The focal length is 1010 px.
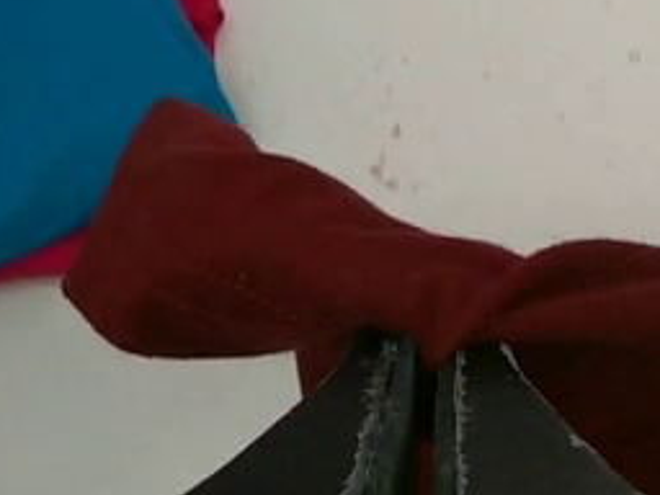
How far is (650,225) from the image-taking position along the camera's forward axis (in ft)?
1.919

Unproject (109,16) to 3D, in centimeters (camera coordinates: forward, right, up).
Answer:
(63.1, -13.3, 14.2)

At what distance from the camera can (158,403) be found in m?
0.592

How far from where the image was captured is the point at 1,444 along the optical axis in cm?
59.7

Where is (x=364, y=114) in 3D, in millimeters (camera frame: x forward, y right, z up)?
(646, 23, 85)

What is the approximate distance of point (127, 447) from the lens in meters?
0.584

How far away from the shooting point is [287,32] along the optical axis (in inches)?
26.78

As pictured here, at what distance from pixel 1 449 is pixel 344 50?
12.21 inches

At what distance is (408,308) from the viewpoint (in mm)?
130

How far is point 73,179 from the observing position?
1.967ft

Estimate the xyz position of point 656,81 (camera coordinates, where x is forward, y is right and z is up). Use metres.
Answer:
(0.623, 0.210, 0.107)

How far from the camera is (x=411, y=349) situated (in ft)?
0.389

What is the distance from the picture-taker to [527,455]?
86 mm
